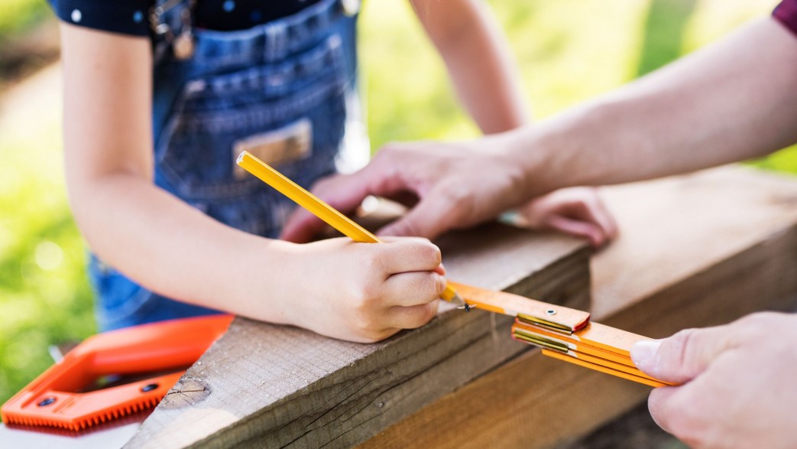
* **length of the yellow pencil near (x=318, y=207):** 160 millimeters.
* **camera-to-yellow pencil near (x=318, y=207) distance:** 700 millimeters.
